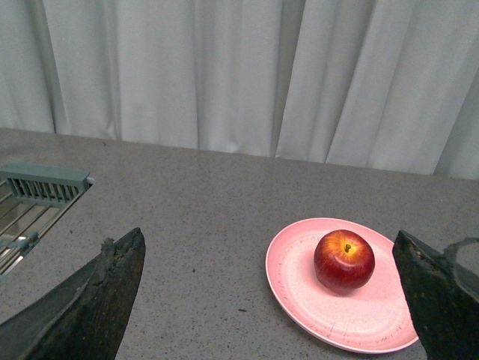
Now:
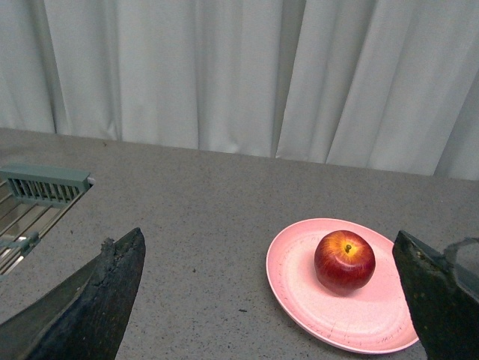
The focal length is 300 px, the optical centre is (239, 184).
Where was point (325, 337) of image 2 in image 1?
[324, 337]
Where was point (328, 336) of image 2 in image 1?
[328, 335]
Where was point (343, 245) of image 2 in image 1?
[343, 245]
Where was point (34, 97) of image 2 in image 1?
[33, 96]
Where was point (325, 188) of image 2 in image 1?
[324, 188]
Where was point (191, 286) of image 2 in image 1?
[191, 286]
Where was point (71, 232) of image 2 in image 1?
[70, 231]
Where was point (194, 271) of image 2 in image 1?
[193, 270]
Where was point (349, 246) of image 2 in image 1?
[348, 245]
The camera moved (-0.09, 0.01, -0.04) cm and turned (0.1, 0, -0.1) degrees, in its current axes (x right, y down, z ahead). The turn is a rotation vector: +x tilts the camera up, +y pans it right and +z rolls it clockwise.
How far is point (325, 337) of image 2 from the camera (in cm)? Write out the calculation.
In image 1: (324, 337)
Lens distortion: small
Without the rotation = (324, 337) rotated by (-0.1, 0, 0.1) degrees = (324, 338)
Parallax in x = 324 - 325 = -1 px, too small to triangulate
Estimated depth ≈ 34.6 cm
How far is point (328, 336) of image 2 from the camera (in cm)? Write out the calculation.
In image 1: (328, 335)
Lens distortion: small
Without the rotation = (328, 335) rotated by (-0.1, 0, 0.1) degrees = (328, 336)
Parallax in x = 328 - 328 = 0 px, too small to triangulate
Estimated depth ≈ 36.4 cm
